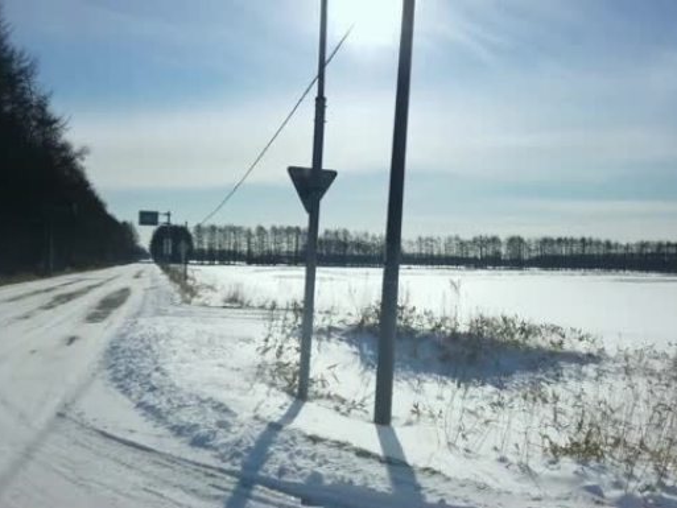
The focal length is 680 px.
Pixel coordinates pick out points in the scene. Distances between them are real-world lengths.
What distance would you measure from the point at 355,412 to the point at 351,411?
2.2 inches

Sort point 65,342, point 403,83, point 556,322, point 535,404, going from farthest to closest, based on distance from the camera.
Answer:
point 556,322, point 65,342, point 535,404, point 403,83

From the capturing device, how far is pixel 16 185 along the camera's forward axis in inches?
1657

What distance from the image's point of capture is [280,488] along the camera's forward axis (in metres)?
5.04

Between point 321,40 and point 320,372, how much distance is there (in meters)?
5.15

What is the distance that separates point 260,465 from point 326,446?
68 cm

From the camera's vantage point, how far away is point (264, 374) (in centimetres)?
979

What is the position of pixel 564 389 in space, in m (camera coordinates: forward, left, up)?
(11.71, -3.92, -2.36)

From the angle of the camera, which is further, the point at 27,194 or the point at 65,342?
the point at 27,194

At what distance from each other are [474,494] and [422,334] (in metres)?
10.4

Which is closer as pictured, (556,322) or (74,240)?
(556,322)

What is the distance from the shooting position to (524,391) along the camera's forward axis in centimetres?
1105

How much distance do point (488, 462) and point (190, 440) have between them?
2687 millimetres

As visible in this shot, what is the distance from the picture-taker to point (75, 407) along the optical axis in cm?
771

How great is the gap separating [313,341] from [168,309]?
8.49 meters

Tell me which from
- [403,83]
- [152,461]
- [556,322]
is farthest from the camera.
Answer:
[556,322]

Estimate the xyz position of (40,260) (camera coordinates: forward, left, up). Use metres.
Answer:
(52.77, 22.83, -0.51)

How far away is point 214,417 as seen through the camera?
6.91 metres

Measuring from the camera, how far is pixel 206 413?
708 centimetres

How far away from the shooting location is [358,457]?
18.8ft

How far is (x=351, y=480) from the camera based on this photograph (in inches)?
203

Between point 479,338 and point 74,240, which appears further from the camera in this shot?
point 74,240

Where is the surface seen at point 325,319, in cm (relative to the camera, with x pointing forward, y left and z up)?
(1764, 34, -171)
